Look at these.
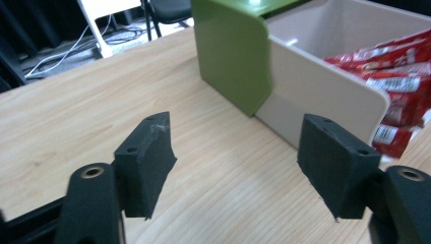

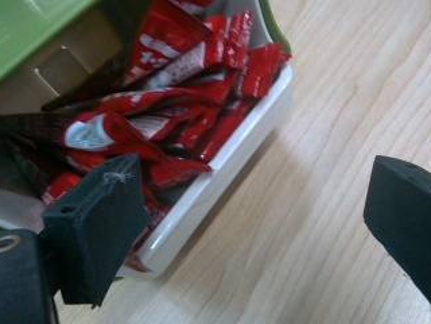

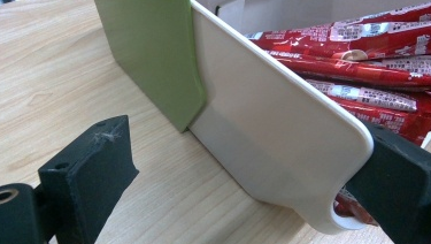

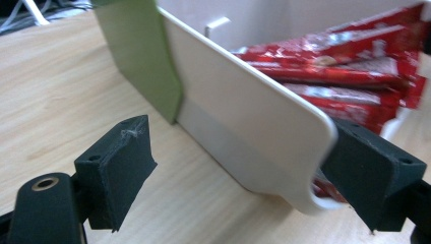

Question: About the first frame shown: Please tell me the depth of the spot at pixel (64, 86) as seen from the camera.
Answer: 36.9 centimeters.

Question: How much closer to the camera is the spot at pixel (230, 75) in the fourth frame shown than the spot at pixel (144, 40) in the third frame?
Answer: 6.1 centimeters.

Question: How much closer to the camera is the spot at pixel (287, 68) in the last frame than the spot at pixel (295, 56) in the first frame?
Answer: 6.0 centimeters.

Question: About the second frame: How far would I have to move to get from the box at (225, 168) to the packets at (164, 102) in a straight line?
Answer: 4.0 centimeters.

